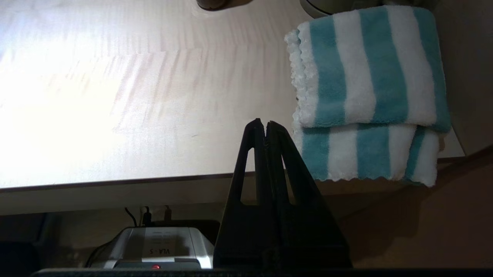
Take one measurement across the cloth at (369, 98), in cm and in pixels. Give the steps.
Physical size ≈ 15.4 cm
Edges: (296, 104), (446, 92)
Size in pixels = √((446 - 296)² + (104 - 92)²) = 150 px
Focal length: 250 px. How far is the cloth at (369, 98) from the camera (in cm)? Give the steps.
Depth = focal length × physical size / size in pixels = 250 × 15.4 / 150 = 25.7 cm
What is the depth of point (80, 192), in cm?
32.3
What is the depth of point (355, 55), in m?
0.276
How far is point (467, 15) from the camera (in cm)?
26.4
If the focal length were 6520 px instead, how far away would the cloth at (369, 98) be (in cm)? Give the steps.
Depth = focal length × physical size / size in pixels = 6520 × 15.4 / 150 = 669.4 cm
